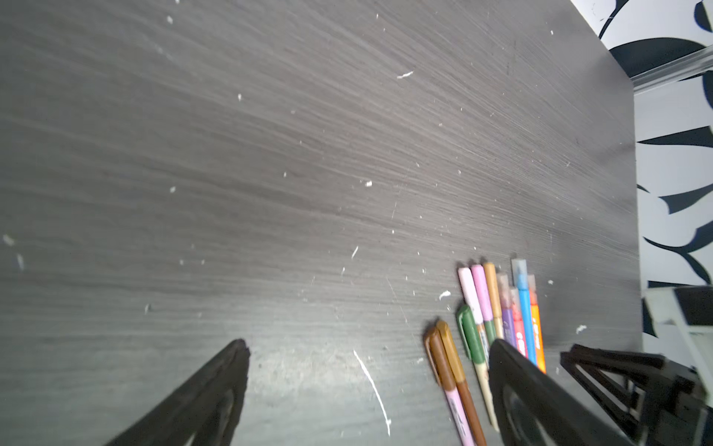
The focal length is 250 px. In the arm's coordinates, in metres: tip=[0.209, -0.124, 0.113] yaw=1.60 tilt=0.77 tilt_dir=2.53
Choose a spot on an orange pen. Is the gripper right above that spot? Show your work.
Orange pen: at (531, 276)
Spot straight below the gripper: (293, 304)
Gap right in the image ≈ 0.300 m
Gap up in the image ≈ 0.001 m
Image right, in the arm's axes = (cos(yaw), sin(yaw)) = (cos(1.60), sin(1.60)) = (-0.029, 1.000)
Image up, in the arm's axes = (-sin(yaw), cos(yaw)) = (-1.000, -0.029)
Move = gap right × image right + gap up × image up = 0.300 × (-0.029, 1.000) + 0.001 × (-1.000, -0.029) = (-0.010, 0.300) m
Goal = tip + move = (0.209, -0.124) + (-0.010, 0.300) = (0.199, 0.176) m
Distance to move = √((-0.010)² + 0.300²) = 0.300 m
Lined up (within 0.02 m)? 0.300 ≥ 0.02, so no
